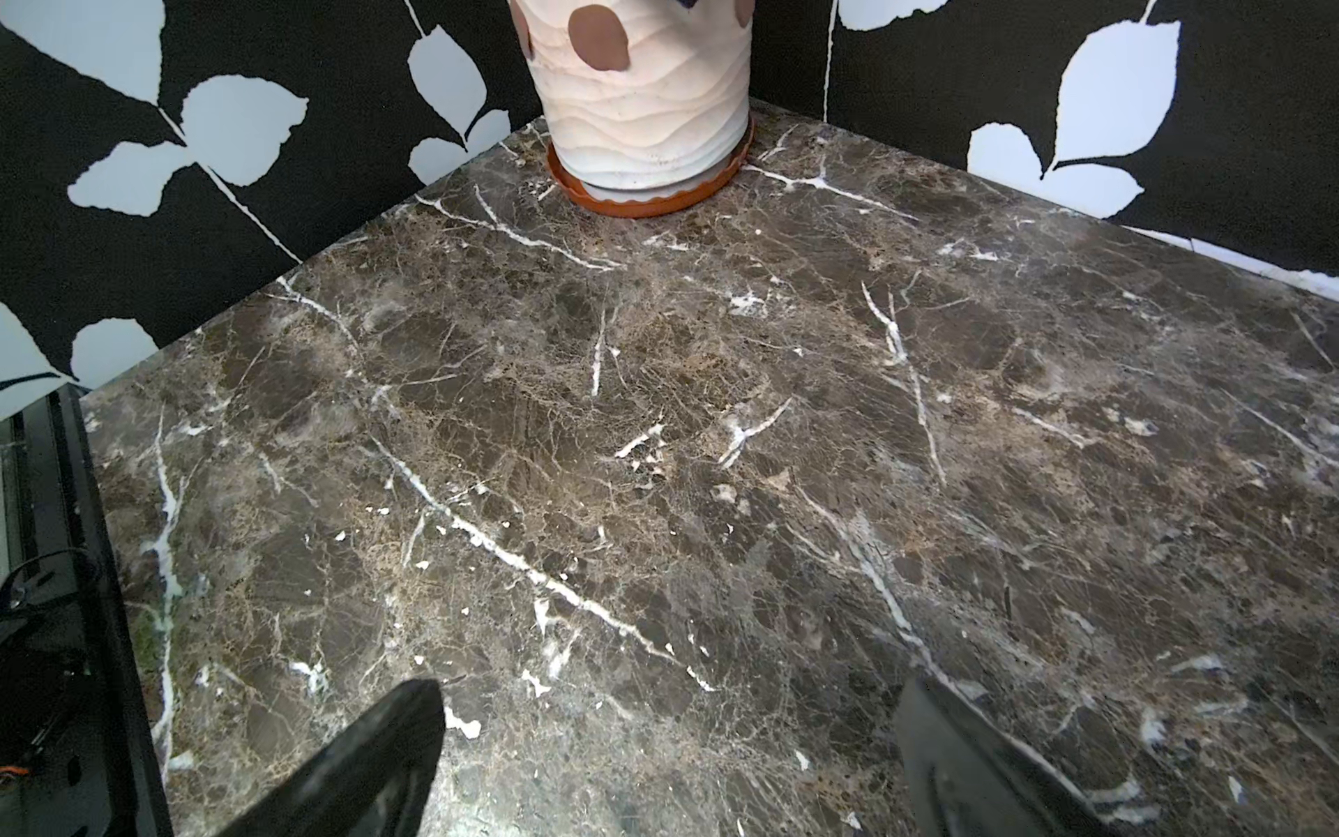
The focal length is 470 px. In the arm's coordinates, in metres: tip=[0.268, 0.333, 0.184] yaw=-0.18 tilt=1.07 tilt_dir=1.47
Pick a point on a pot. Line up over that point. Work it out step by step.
Pot: at (637, 108)
Going straight down, the gripper lands at: (713, 746)
Error right in the picture ≈ -0.033 m
Error up in the picture ≈ 0.391 m
Picture right, in the arm's axes = (cos(yaw), sin(yaw)) = (cos(-0.18), sin(-0.18)) = (0.984, -0.179)
Picture up, in the arm's axes = (-sin(yaw), cos(yaw)) = (0.179, 0.984)
Move = error right · picture right + error up · picture up = -0.033 · (0.984, -0.179) + 0.391 · (0.179, 0.984) = (0.038, 0.391) m
Target = tip + move = (0.268, 0.333) + (0.038, 0.391) = (0.306, 0.724) m
Distance to move = √(0.038² + 0.391²) = 0.393 m
Lined up to begin with (within 0.02 m)? 0.393 ≥ 0.02, so no
